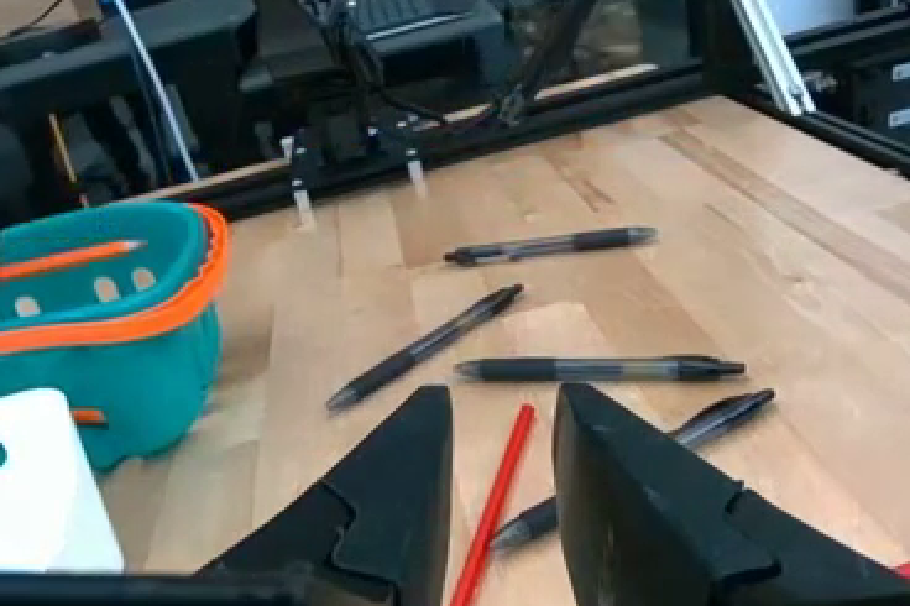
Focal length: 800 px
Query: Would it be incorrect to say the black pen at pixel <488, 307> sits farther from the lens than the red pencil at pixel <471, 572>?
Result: No
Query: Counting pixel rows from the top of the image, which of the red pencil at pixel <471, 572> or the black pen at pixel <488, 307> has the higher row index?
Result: The red pencil
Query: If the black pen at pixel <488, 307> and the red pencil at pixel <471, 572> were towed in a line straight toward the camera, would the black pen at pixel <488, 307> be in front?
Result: No
